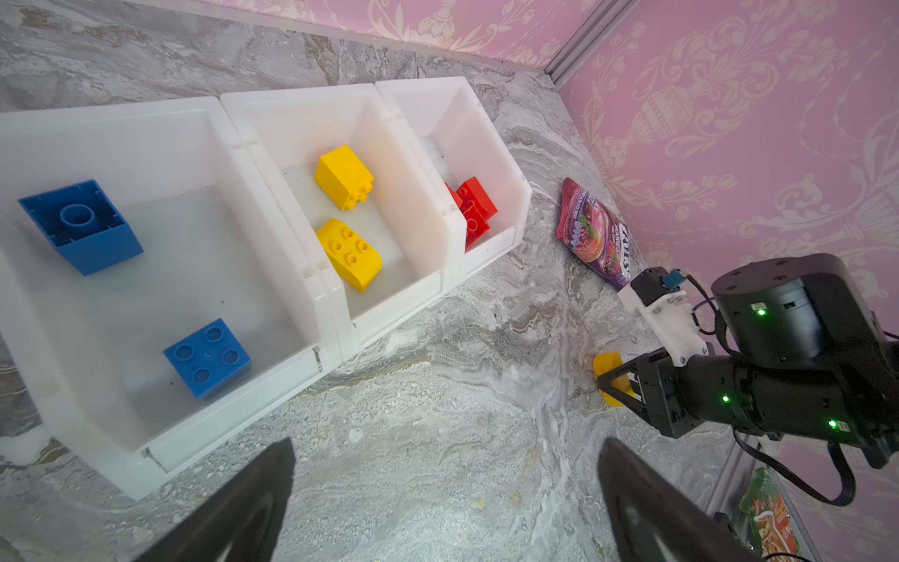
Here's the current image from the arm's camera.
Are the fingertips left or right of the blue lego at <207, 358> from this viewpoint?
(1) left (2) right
(2) right
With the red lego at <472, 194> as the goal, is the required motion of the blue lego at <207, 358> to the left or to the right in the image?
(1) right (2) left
(1) right
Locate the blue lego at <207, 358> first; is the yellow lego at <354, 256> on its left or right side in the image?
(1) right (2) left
(1) right
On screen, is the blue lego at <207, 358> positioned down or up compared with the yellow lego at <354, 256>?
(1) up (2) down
(2) down
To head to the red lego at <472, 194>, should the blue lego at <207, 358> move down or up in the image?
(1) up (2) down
(1) up
